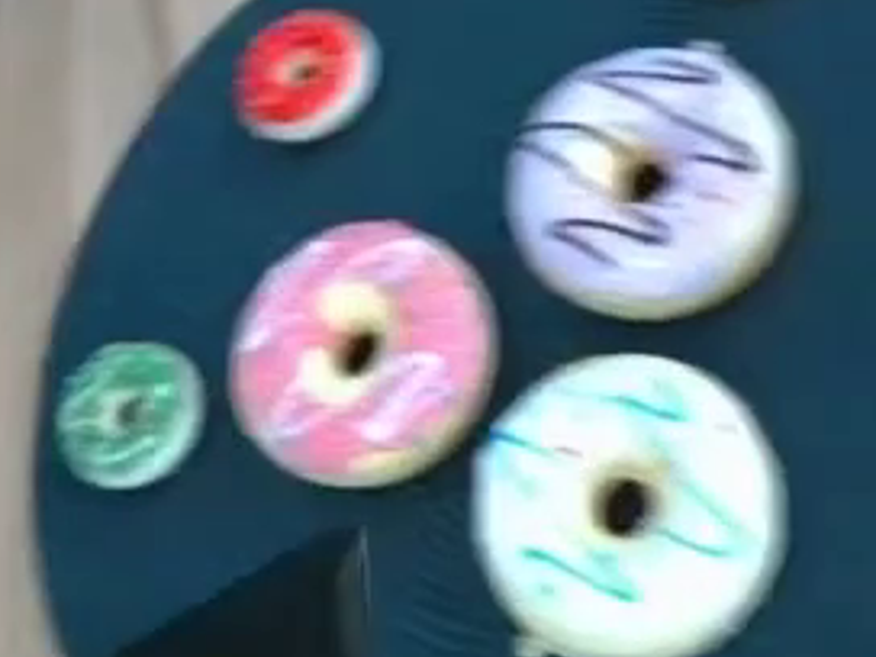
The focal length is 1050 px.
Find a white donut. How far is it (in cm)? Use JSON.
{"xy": [626, 587], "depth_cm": 26.3}
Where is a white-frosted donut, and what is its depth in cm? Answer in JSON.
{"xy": [655, 149], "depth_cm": 30.3}
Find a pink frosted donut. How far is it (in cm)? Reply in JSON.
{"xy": [362, 346], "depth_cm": 32.2}
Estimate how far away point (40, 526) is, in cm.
36.0
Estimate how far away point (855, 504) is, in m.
0.282
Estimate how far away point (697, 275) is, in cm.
28.7
